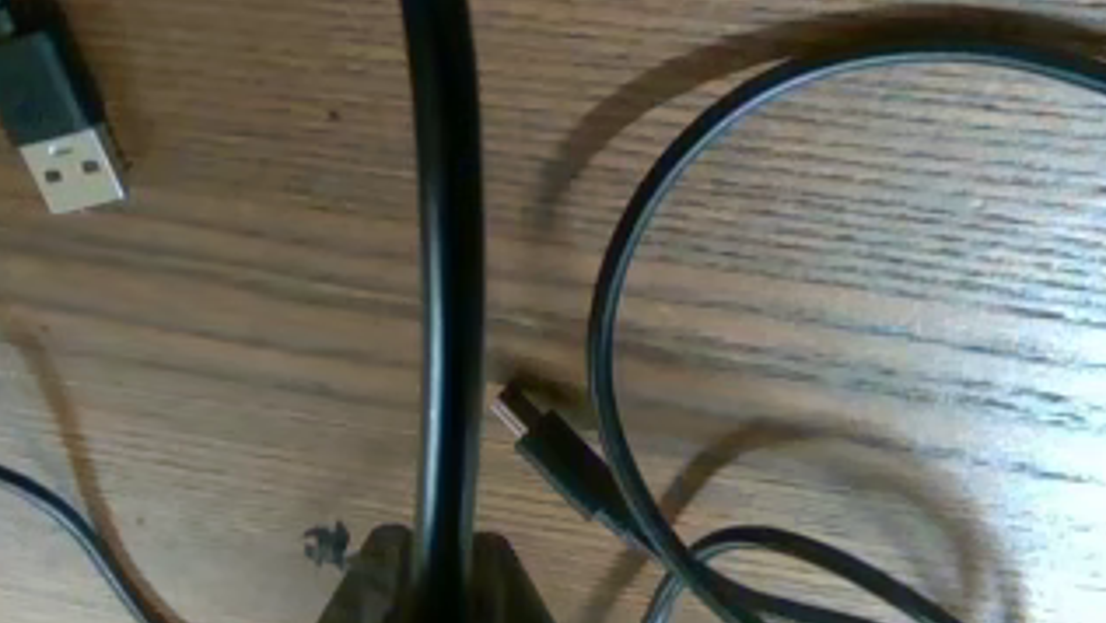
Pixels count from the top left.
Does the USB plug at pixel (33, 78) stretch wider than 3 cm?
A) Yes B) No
B)

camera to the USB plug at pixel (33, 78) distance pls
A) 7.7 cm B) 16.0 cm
B)

